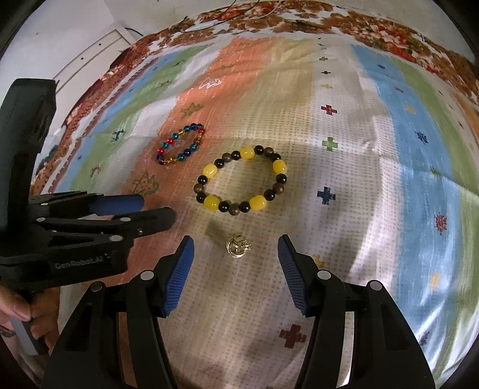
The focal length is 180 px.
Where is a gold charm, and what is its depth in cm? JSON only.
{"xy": [236, 247], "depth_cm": 14.3}
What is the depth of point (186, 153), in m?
0.201
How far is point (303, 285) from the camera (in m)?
0.071
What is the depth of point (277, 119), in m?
0.191
